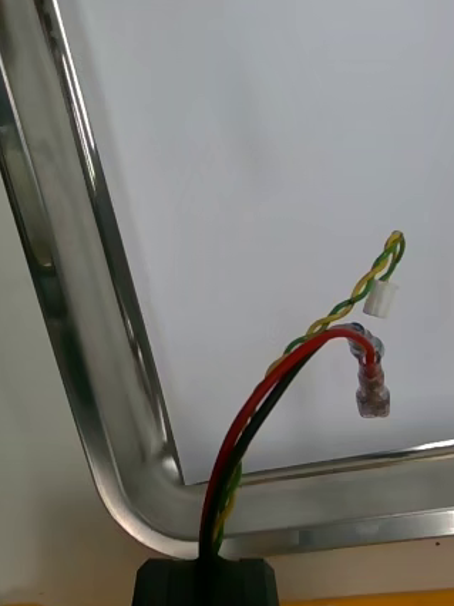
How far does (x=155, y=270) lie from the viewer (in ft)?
0.720

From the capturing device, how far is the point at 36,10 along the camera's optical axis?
19.5cm

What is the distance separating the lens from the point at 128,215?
216 mm

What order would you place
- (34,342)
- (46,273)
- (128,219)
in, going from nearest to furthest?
1. (46,273)
2. (128,219)
3. (34,342)

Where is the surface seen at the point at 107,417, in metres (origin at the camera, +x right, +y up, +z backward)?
(-0.045, -0.043, -0.208)

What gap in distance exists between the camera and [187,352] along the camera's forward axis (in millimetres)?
226

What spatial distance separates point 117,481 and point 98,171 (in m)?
0.118

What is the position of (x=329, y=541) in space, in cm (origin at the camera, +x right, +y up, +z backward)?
(3.8, -8.8, -20.7)

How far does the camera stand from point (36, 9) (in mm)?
196

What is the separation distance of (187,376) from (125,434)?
3.3cm

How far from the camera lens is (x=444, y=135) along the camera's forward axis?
0.196m

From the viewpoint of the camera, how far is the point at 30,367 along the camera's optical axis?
24.1 centimetres

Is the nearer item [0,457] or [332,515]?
[332,515]

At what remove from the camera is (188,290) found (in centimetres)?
22.0

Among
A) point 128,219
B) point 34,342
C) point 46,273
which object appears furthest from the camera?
point 34,342

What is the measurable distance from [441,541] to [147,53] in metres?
0.227

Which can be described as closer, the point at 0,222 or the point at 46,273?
the point at 46,273

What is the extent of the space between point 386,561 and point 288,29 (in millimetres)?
216

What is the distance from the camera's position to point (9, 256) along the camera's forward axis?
0.754 ft

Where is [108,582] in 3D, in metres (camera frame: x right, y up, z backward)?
(-0.056, -0.132, -0.262)

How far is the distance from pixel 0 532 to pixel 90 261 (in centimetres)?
14.8

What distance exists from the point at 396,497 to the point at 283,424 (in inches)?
1.95
